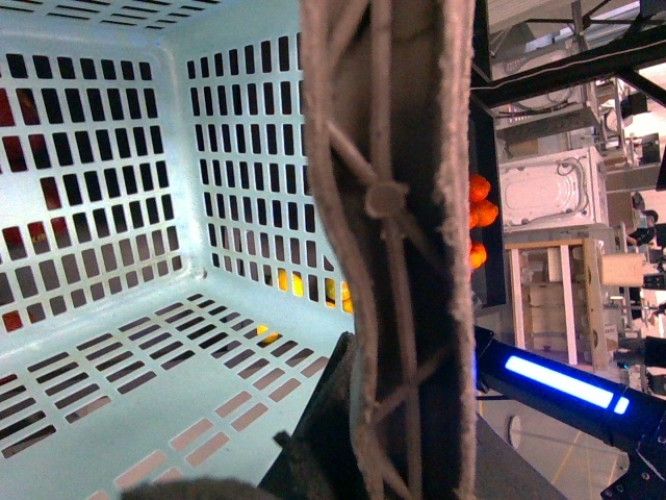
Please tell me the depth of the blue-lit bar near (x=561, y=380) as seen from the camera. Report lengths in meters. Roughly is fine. 0.40 meters
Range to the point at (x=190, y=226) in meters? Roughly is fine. 0.34 meters
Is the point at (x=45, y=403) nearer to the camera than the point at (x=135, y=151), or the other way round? The point at (x=45, y=403)
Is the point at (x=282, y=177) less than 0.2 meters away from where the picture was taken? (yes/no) No
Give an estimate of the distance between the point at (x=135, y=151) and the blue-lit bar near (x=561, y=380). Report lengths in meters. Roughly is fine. 0.43 meters
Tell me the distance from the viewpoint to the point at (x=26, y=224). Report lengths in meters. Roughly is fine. 0.26 meters
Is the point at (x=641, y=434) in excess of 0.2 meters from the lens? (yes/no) Yes
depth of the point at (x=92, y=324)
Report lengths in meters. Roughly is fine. 0.30 meters
